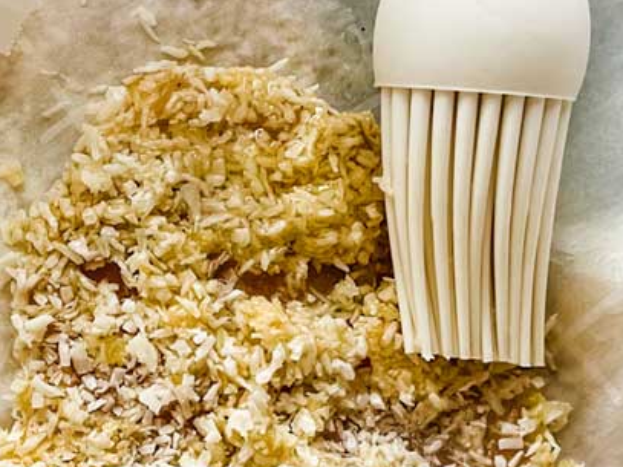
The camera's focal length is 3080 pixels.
Q1. Give the depth of the spot at pixel <68, 261> relative to the camera. [cm]
A1. 53.3 cm.

Q2. Please give distance of the brush bristle seen at <472, 219> from the white silicone brush head seen at <479, 121>. [cm]
A2. 1.6 cm.

Q3. How far from the camera would you say the brush bristle seen at <472, 219> is? [cm]
A3. 51.2 cm.

Q4. In this picture, how far from the camera is the white silicone brush head? [cm]
A4. 51.1 cm.

